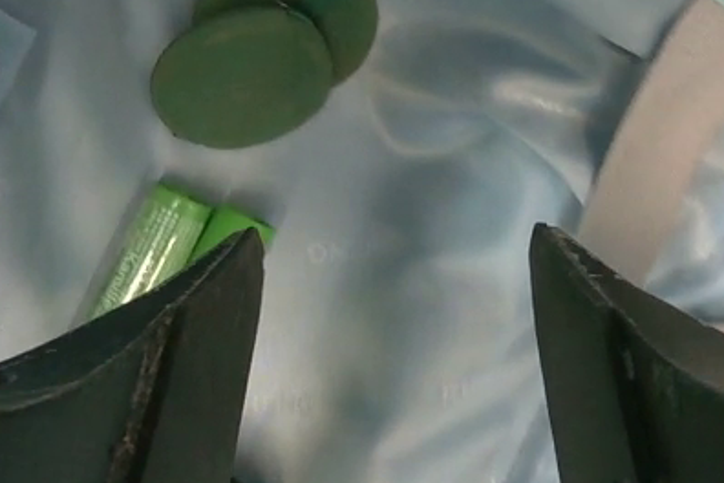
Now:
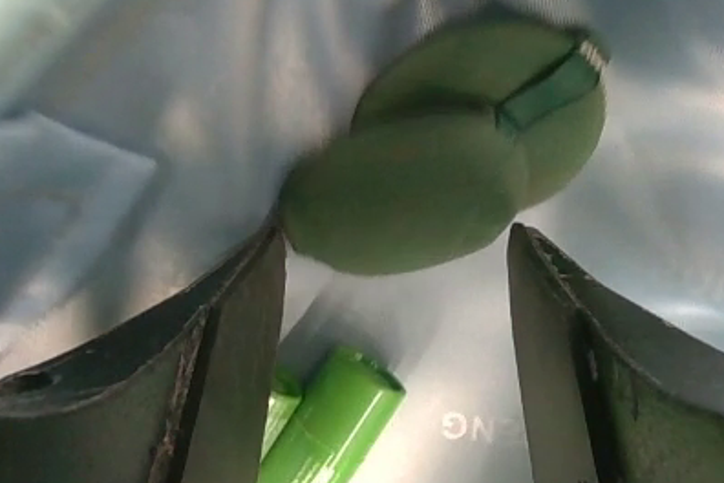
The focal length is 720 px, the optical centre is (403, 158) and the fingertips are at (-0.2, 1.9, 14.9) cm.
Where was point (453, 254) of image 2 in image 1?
[293, 123]
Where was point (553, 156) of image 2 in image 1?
[346, 36]
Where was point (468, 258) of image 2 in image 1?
[308, 124]
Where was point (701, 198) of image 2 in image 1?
[448, 44]
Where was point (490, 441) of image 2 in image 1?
[345, 260]
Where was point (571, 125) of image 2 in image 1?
[352, 10]
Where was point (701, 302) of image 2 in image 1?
[457, 115]
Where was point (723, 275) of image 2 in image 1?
[466, 91]
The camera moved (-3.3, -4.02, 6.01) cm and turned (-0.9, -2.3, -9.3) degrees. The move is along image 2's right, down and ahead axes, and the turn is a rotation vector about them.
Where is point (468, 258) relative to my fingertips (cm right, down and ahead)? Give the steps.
Match in image 1: (308, 124)
Lens distortion: small
Corrected for the turn = (308, 124) rotated by (0.9, 2.3, 9.3) degrees = (345, 100)
Parallax in y = 100 - 258 = -158 px
Pixels from centre = 100 - 158 = -58 px
Depth = (focal length * move down - pixels from centre * move ahead) / parallax = (720 * (-4.02) - (-58) * 6.01) / (-158) = (-2894.4 - (-348.58)) / (-158) = -2545.82 / (-158) = 16.1 cm
Right of the camera = (x - centre x) * depth / focal length = (468 - 403) * 16.1 / 720 = 1.5 cm
Down from the camera = (y - centre y) * depth / focal length = (258 - 158) * 16.1 / 720 = 2.2 cm
From the fingertips = (right, down, depth) - fingertips = (1.5, 2.2, 16.1) - (-0.2, 1.9, 14.9) = (1.7, 0.3, 1.2) cm
Would closing now pinch that exact spot? maybe
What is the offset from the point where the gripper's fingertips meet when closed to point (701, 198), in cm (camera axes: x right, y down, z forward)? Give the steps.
Match in image 1: (448, 44)
Lens distortion: small
Corrected for the turn = (448, 44) rotated by (0.9, 2.3, 9.3) degrees = (496, 43)
Parallax in x = 496 - 701 = -205 px
Pixels from centre = 496 - 403 = 93 px
Depth = (focal length * move right - pixels from centre * move ahead) / parallax = (720 * (-3.3) - 93 * 6.01) / (-205) = (-2376 - 558.93) / (-205) = -2934.93 / (-205) = 14.3 cm
Right of the camera = (x - centre x) * depth / focal length = (701 - 403) * 14.3 / 720 = 5.9 cm
Down from the camera = (y - centre y) * depth / focal length = (198 - 158) * 14.3 / 720 = 0.8 cm
From the fingertips = (right, down, depth) - fingertips = (5.9, 0.8, 14.3) - (-0.2, 1.9, 14.9) = (6.1, -1.1, -0.6) cm
Would closing now pinch that exact spot? no
